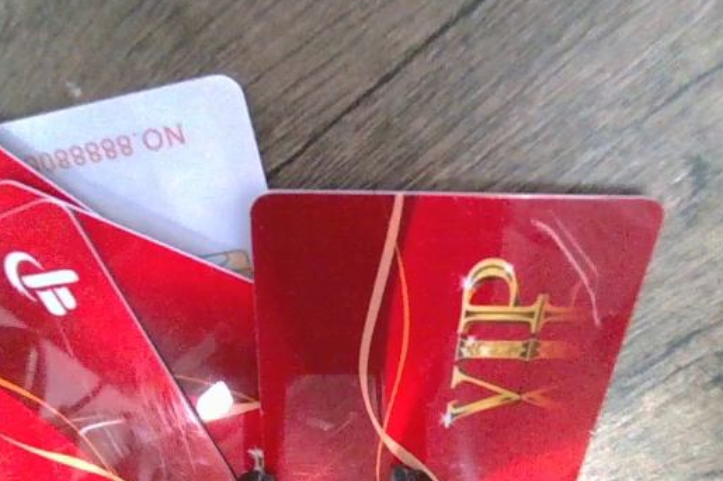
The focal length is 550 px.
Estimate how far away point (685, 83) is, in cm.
6.5
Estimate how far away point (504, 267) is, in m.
0.07
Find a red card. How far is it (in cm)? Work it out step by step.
Location: (441, 331)
Edges: (263, 399), (601, 399)
Apparent span = 601 - 263 = 338 px
True span ≈ 5.3 cm
Distance = focal length * true span / apparent span = 550 * 5.3 / 338 = 8.6 cm
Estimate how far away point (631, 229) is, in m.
0.07
